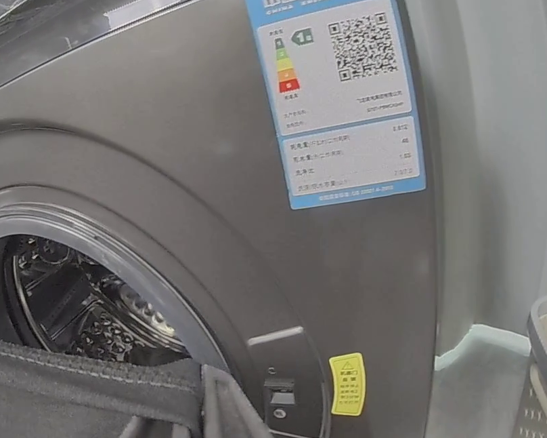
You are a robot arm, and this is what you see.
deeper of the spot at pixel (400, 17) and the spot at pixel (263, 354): the spot at pixel (263, 354)
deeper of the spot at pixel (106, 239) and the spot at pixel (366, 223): the spot at pixel (106, 239)
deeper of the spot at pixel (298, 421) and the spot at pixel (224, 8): the spot at pixel (298, 421)
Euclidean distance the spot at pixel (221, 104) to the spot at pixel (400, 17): 3.9 inches
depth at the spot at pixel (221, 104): 7.1 inches
